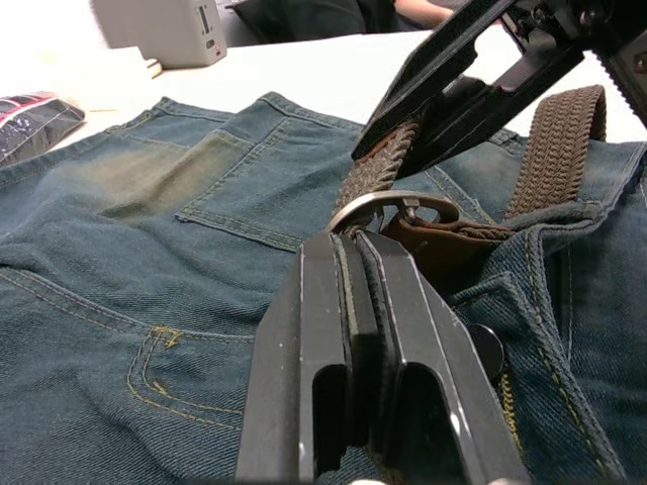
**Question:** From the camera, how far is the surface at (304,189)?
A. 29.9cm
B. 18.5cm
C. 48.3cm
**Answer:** A

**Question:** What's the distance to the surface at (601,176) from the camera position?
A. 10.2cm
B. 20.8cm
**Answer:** B

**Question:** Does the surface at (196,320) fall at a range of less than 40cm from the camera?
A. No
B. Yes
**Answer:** B

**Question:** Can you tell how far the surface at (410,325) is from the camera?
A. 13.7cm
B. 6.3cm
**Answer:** B

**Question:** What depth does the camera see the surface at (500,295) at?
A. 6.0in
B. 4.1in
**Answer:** B

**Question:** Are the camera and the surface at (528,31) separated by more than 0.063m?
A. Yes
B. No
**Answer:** A

